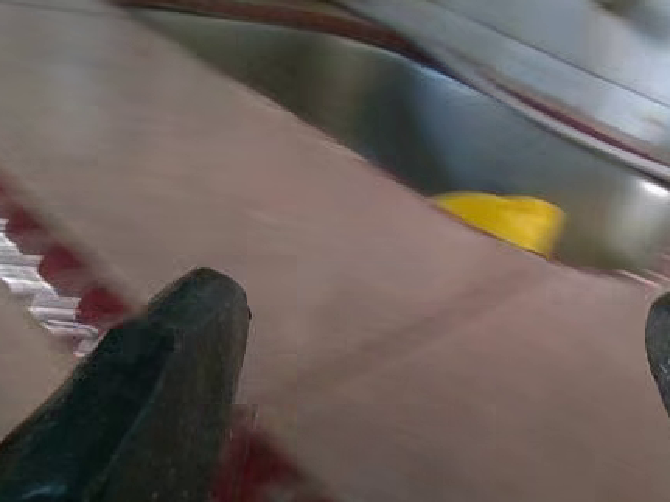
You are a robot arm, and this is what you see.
Looking from the camera, how much further away is pixel (x=434, y=47) than pixel (x=414, y=465)? Tell me briefly.
Answer: Pixel (x=434, y=47) sits deeper in the scene than pixel (x=414, y=465), by 498 millimeters.
Do you think pixel (x=336, y=196) or pixel (x=19, y=170) is closer to the camera? Tell me briefly.
Answer: Between pixel (x=336, y=196) and pixel (x=19, y=170), the lens is nearest to pixel (x=19, y=170).
Which is farther out, pixel (x=622, y=176) or pixel (x=16, y=92)? Tell me briefly.
Answer: Of pixel (x=622, y=176) and pixel (x=16, y=92), the more remote from the camera is pixel (x=622, y=176).
Along the viewing direction, how far away is pixel (x=230, y=226)? Tell me briefly.
Answer: From the lens, pixel (x=230, y=226) is about 208 millimeters away.
Report the point-to-point distance between pixel (x=434, y=47) and pixel (x=336, y=196). Tell me briefly.
Answer: The direct distance between pixel (x=434, y=47) and pixel (x=336, y=196) works out to 437 millimeters.
What's the spatial distance between pixel (x=414, y=465) and pixel (x=19, y=170)? Tell me briefly.
Answer: The segment joining pixel (x=414, y=465) and pixel (x=19, y=170) has a length of 153 millimeters.
